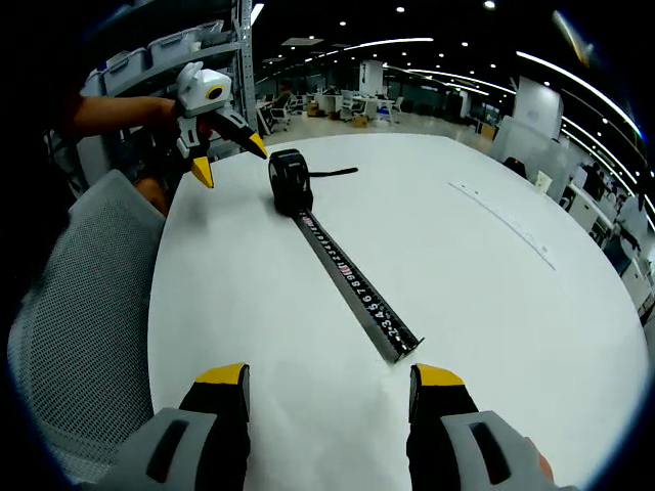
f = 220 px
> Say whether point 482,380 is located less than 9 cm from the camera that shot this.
No.
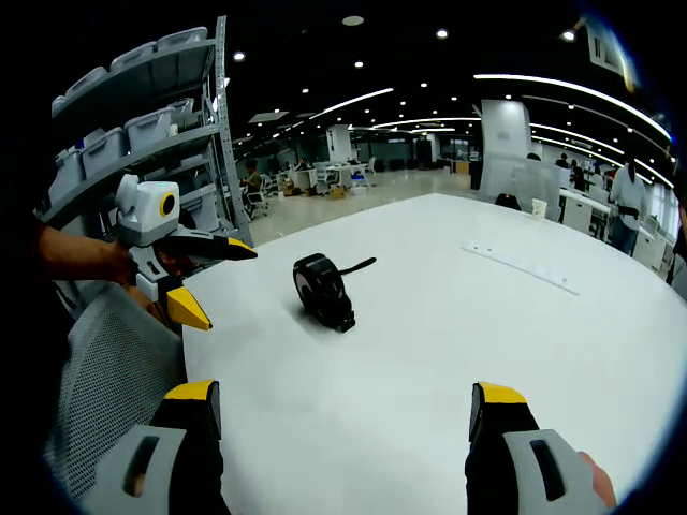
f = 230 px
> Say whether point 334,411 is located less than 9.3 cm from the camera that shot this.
No.
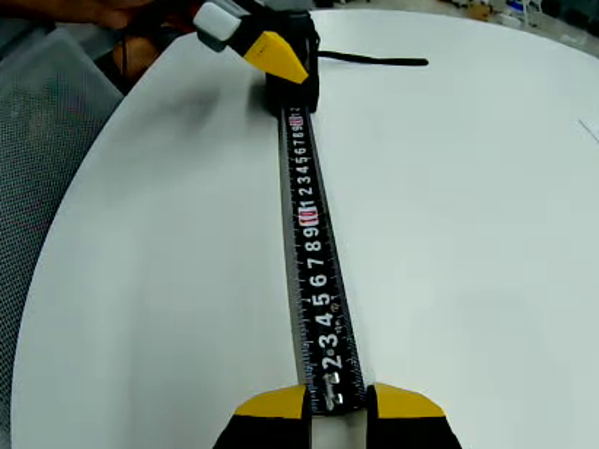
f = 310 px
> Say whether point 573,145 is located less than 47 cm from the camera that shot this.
Yes.
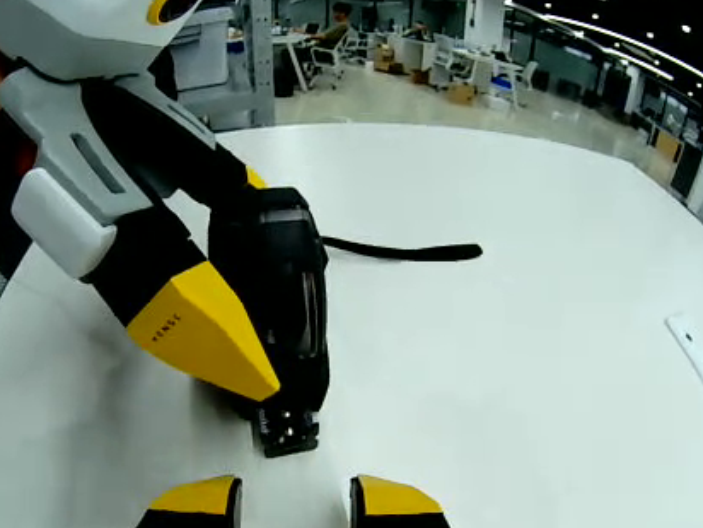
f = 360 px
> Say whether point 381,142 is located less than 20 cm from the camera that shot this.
No.
